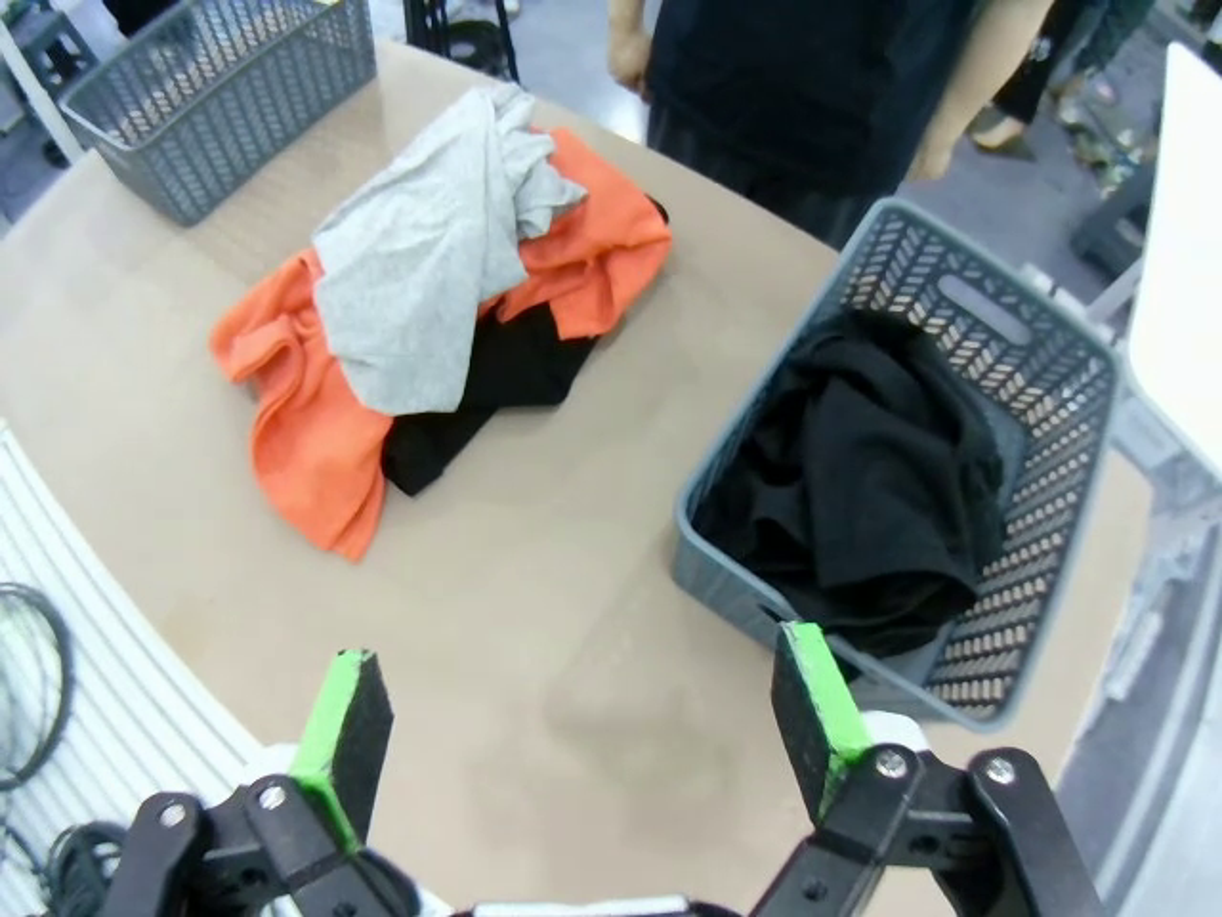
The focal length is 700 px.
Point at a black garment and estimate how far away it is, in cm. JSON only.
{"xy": [524, 367], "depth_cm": 48.7}
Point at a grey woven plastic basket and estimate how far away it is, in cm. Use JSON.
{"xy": [1041, 373], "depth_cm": 46.9}
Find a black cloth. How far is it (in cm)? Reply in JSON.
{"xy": [854, 501], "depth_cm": 32.0}
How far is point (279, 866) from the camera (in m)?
0.08
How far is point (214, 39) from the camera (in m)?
0.61
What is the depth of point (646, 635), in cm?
45.2
